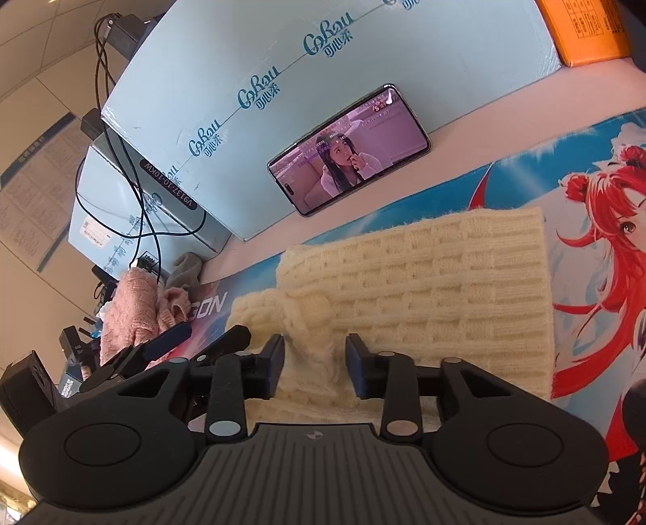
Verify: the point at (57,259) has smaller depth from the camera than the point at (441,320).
No
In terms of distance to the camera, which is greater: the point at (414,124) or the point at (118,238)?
The point at (118,238)
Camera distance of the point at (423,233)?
About 16.8 cm
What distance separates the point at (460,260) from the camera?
About 14.4 cm
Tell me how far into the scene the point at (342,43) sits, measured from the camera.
About 21.9 cm
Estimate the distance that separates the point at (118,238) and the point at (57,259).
About 172.0 cm
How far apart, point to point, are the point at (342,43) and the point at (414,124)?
About 10.3 cm
